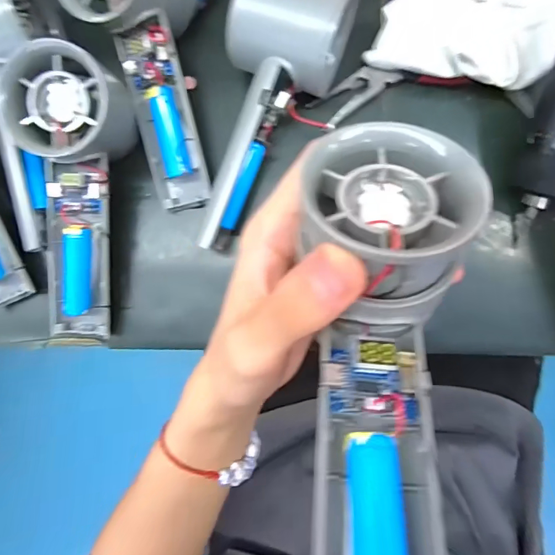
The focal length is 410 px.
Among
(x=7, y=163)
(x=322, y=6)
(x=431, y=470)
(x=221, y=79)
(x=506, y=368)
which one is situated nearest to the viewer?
(x=431, y=470)

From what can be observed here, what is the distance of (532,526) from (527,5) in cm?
39.0

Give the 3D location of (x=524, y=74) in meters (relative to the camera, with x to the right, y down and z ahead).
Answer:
(0.139, -0.115, 0.226)

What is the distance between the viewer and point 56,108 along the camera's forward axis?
209 mm

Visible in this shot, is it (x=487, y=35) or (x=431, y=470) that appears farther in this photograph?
(x=487, y=35)

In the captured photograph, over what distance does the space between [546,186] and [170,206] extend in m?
0.21

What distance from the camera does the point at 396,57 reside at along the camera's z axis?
9.04 inches

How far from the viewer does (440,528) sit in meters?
0.12

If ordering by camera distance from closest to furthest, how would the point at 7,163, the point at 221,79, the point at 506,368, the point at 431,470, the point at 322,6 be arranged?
1. the point at 431,470
2. the point at 322,6
3. the point at 7,163
4. the point at 221,79
5. the point at 506,368

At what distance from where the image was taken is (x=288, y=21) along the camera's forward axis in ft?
0.64

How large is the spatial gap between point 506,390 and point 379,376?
0.36 metres

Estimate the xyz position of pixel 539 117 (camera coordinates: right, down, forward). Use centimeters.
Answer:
(13.7, -8.5, 21.4)

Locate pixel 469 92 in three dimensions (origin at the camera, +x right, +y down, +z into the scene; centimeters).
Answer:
(11.4, -11.1, 24.0)

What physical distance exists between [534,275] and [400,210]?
161mm

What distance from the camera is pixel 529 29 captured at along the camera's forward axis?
227 mm

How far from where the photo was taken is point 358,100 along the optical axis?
240mm

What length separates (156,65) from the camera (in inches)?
8.79

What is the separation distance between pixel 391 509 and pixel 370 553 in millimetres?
12

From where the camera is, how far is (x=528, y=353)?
255mm

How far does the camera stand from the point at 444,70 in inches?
8.94

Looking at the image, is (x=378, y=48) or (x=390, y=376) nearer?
(x=390, y=376)

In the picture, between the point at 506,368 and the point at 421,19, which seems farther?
the point at 506,368

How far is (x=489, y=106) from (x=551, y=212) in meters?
0.07
